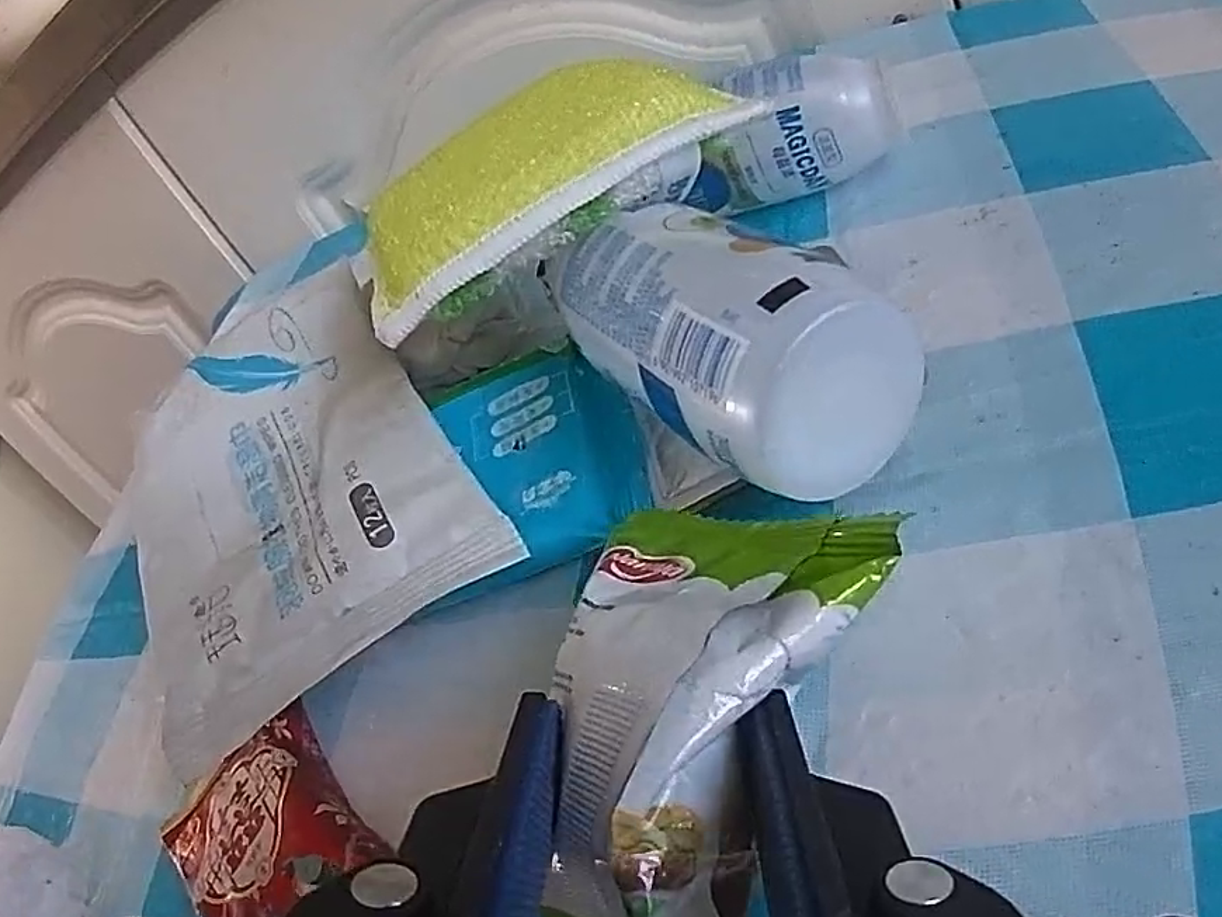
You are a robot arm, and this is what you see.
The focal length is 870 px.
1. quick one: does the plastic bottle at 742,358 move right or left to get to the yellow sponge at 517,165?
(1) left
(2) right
(1) left
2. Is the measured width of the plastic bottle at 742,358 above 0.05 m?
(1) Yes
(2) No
(2) No
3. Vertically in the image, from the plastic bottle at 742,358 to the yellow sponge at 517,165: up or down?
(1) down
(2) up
(2) up
